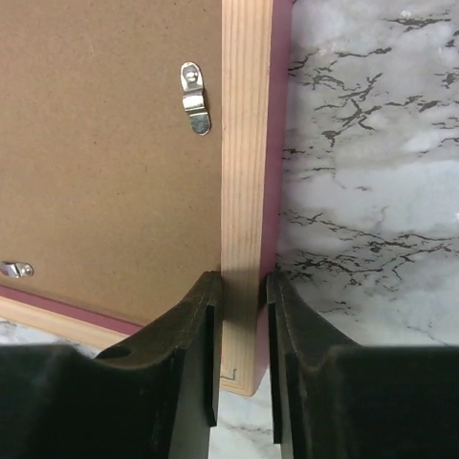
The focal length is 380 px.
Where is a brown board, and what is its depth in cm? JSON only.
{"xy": [86, 181], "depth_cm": 15.9}
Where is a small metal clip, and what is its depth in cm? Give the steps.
Position in the image: (190, 76)
Edges: (187, 62), (200, 134)
Size in the image = sqrt((200 - 187)^2 + (134 - 62)^2) = 73 px
Physical size ≈ 2.4 cm
Depth = focal length * physical size / size in the image = 380 * 2.4 / 73 = 12.5 cm
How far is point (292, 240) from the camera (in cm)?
14.8
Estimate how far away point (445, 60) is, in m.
0.110
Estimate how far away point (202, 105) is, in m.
0.130
